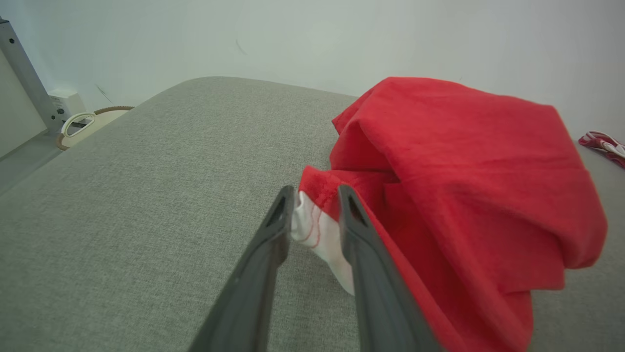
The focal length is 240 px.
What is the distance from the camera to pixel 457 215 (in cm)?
11.1

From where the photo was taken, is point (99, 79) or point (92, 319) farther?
point (99, 79)

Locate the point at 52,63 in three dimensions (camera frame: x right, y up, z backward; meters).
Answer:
(-0.744, 0.302, -0.640)

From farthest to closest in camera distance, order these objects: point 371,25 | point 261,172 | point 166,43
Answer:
1. point 166,43
2. point 371,25
3. point 261,172

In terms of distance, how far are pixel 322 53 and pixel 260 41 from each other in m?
0.143

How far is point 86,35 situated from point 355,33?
68.3 cm

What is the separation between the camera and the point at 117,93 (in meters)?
0.667

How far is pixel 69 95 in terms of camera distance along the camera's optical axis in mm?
673

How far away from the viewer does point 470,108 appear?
0.467ft

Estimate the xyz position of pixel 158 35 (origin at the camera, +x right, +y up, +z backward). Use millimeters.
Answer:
(-371, 322, -563)

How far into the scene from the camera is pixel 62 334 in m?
0.130

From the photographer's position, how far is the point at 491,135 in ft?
0.416

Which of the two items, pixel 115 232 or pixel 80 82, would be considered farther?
pixel 80 82

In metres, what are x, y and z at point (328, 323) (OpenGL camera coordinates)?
(0.011, -0.096, -0.146)

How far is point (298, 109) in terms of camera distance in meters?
0.333

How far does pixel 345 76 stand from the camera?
0.561 meters

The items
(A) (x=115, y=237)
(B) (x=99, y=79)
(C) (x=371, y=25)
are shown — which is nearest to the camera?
(A) (x=115, y=237)

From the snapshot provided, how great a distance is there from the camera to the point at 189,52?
22.75 inches

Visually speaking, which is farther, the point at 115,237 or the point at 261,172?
the point at 261,172

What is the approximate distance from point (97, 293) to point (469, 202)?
0.224 m

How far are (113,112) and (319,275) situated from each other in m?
0.808

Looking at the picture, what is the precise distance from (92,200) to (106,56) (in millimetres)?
637

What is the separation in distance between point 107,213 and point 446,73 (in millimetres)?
634
